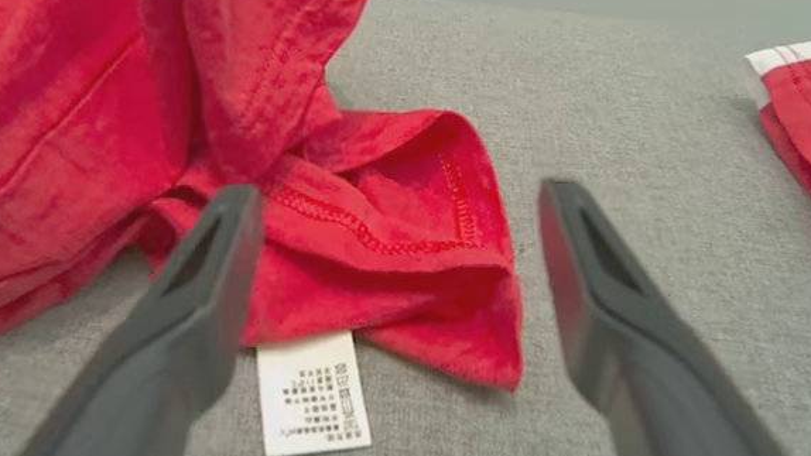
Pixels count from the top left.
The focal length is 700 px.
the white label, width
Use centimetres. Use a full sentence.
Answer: To fit around the white label, the fingers should spread 2.6 centimeters.
